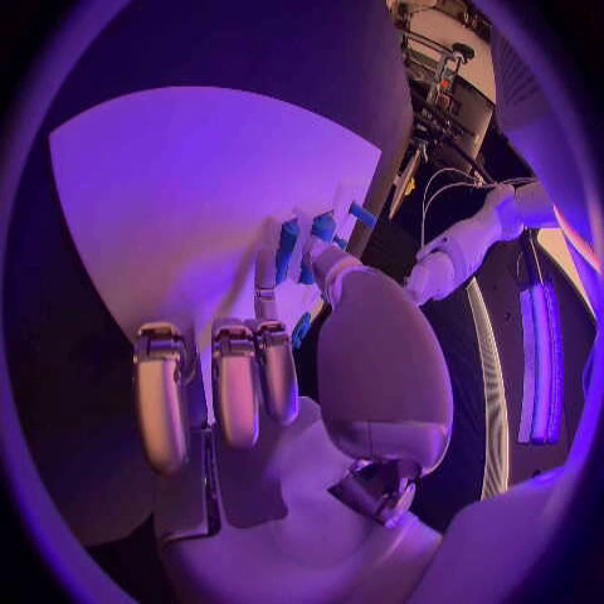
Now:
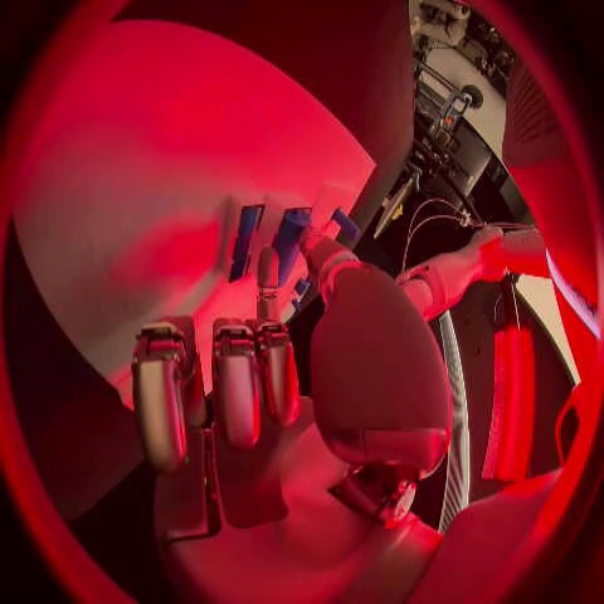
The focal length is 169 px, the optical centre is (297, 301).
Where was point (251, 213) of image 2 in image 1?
[286, 227]
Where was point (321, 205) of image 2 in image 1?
[340, 204]
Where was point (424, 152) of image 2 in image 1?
[426, 124]
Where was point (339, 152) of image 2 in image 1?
[347, 154]
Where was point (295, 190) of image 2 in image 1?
[315, 198]
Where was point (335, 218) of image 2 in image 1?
[352, 212]
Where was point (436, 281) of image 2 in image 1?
[455, 250]
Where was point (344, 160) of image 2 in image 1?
[352, 159]
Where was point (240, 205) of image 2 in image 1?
[278, 223]
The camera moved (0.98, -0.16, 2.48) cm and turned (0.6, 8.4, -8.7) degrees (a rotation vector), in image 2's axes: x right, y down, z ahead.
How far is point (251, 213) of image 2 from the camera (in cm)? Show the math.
Same point in image 1: (286, 227)
Lens distortion: too large to triangulate
Depth ≈ 10.1 cm
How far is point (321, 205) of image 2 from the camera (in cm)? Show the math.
Same point in image 1: (340, 204)
Lens distortion: too large to triangulate
Depth ≈ 19.7 cm
